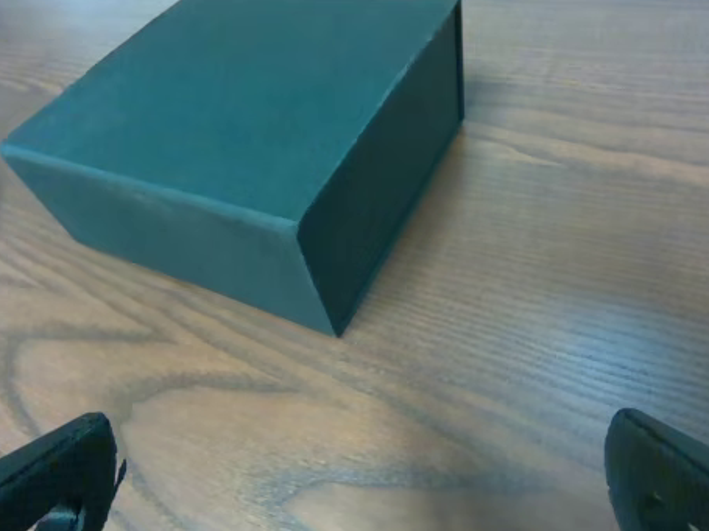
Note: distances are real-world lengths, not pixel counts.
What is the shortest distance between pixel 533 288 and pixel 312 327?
0.111m

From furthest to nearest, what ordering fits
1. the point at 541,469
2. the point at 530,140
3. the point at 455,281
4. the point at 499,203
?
the point at 530,140
the point at 499,203
the point at 455,281
the point at 541,469

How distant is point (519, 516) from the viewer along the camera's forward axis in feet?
0.617

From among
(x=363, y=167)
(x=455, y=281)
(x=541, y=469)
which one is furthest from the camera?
(x=455, y=281)

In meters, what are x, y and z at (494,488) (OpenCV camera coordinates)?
(0.054, 0.086, 0.195)

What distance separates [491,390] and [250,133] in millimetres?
158

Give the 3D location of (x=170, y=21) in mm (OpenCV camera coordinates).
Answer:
(-121, -161, 330)

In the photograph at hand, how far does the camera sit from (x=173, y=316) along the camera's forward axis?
281mm

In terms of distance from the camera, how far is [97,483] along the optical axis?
91 mm

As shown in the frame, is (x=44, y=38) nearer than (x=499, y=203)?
No

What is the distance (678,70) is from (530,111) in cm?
10.1

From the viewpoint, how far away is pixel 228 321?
27.2 cm

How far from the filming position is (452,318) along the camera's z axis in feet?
0.809

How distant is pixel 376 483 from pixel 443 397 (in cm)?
4.6

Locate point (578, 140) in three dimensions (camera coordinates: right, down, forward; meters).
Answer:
(0.136, -0.076, 0.307)

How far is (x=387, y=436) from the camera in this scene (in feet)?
0.709

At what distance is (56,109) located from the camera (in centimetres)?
28.4

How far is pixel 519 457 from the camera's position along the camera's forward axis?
20.1cm

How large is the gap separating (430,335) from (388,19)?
17.2cm

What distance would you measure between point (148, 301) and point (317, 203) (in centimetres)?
14.6

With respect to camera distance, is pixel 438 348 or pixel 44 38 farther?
pixel 44 38

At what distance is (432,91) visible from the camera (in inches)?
10.89

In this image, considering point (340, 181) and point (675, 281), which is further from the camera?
point (675, 281)
